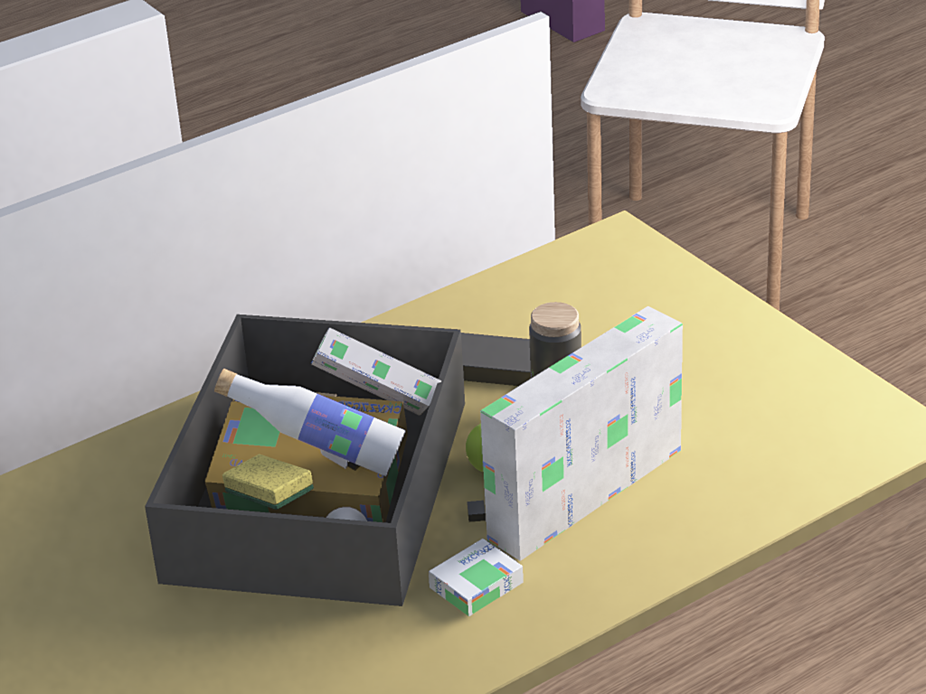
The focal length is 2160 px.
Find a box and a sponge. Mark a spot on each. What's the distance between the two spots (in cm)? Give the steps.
Box: pixel (476, 576), depth ≈ 253.4 cm
Sponge: pixel (268, 481), depth ≈ 256.5 cm
Offset across the image ≈ 27.0 cm
Depth offset = 256.5 − 253.4 = 3.1 cm
Distance = √(offset across the image² + depth offset²) = √(27.0² + 3.1²) = 27.2 cm
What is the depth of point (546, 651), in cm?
246.4
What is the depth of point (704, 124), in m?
4.30
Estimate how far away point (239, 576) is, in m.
2.56
